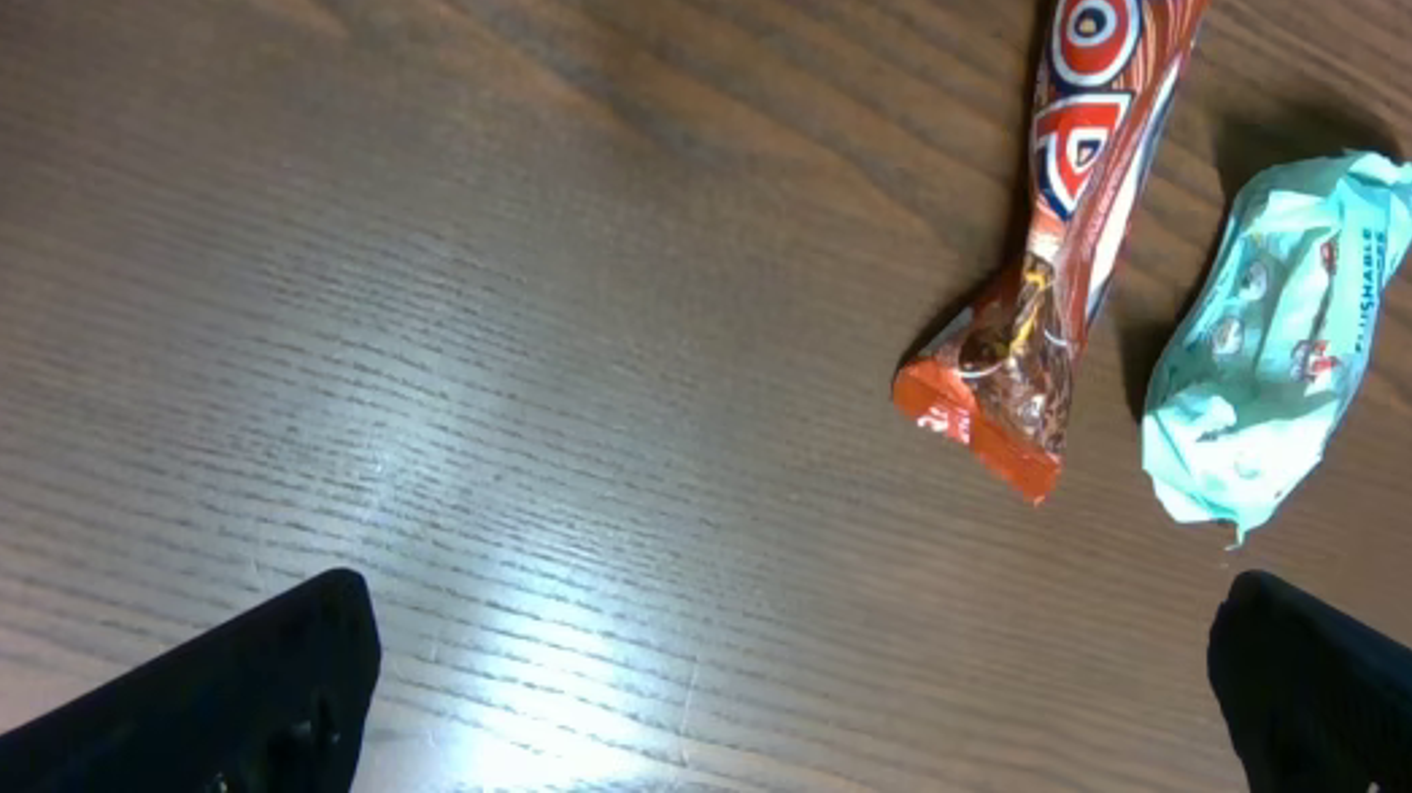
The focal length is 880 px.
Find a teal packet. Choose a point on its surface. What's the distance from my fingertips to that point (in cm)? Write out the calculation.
Where the fingertips would meet: at (784, 620), depth ≈ 9.5 cm
Teal packet: at (1256, 378), depth ≈ 24.3 cm
Forward = object depth − fingertip depth = 24.3 − 9.5 = 14.8 cm
Right of the fingertips ≈ 13.0 cm
Down from the fingertips ≈ -1.5 cm
Distance = √(forward² + right² + down²) = √(14.8² + 13.0² + (-1.5)²) = 19.8 cm
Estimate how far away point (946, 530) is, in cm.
27.1
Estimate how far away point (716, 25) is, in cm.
22.9
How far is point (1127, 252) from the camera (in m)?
0.26
